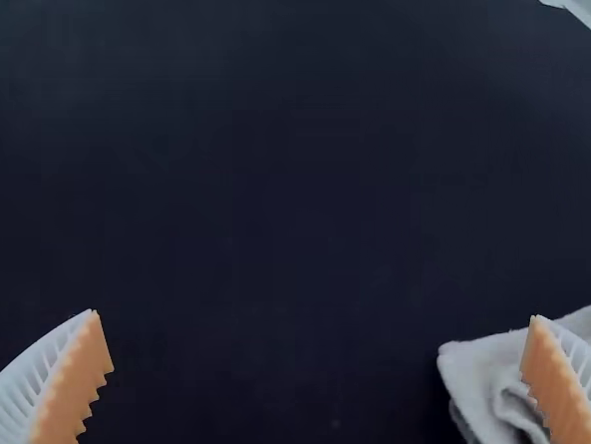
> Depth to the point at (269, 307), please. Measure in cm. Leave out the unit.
31.8
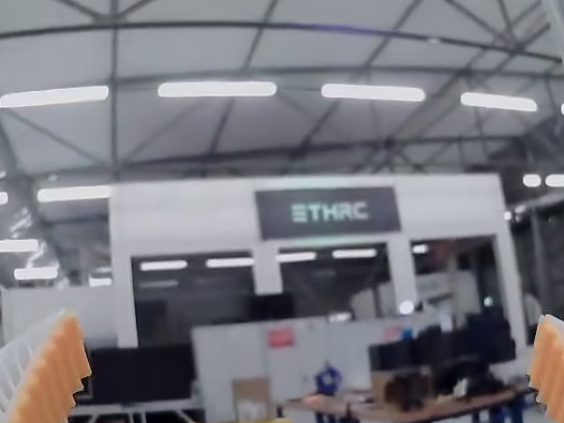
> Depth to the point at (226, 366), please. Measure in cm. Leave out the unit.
498.5
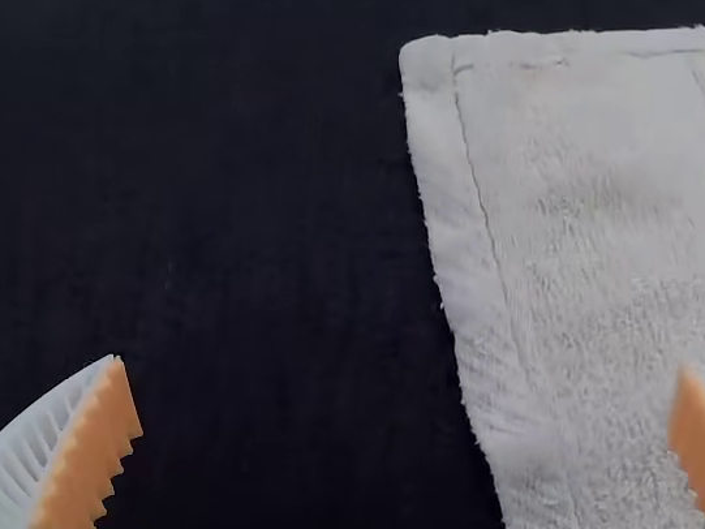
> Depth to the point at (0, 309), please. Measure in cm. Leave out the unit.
15.4
